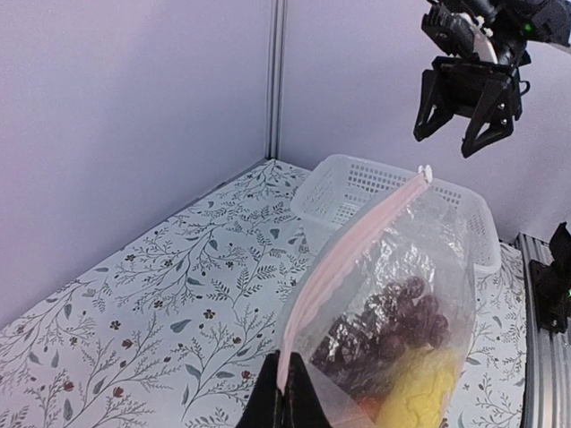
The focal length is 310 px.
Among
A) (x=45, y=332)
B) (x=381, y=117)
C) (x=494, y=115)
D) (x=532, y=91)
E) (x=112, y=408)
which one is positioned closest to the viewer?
(x=494, y=115)

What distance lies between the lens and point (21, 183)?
32.1 centimetres

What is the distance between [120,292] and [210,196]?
0.309 meters

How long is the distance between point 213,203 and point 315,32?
0.487 metres

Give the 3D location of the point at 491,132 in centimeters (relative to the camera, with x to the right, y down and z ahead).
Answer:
(20.6, -8.1, 25.0)

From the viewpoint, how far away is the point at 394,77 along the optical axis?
631 millimetres

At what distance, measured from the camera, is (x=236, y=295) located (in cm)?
44.8

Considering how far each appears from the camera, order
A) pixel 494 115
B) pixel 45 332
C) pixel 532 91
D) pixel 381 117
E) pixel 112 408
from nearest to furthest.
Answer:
1. pixel 494 115
2. pixel 112 408
3. pixel 45 332
4. pixel 532 91
5. pixel 381 117

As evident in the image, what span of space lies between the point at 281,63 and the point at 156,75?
387mm

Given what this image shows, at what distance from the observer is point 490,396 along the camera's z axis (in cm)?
30.4

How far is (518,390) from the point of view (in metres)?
0.301

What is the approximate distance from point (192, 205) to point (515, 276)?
70.7 centimetres

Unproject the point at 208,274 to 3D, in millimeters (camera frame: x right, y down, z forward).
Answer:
(-125, 98, 479)

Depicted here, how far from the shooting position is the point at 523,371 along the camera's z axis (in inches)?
12.85

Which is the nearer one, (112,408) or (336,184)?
(112,408)

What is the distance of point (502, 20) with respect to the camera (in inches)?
9.68

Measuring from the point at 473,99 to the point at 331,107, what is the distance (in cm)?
50.9

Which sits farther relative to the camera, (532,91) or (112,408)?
(532,91)

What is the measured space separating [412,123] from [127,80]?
61.0cm

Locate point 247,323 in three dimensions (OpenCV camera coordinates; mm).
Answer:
(-53, 154, 409)

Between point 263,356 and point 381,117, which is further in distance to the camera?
point 381,117

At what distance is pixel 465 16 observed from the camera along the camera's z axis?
19.3 centimetres

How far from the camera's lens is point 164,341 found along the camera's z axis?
1.210 feet
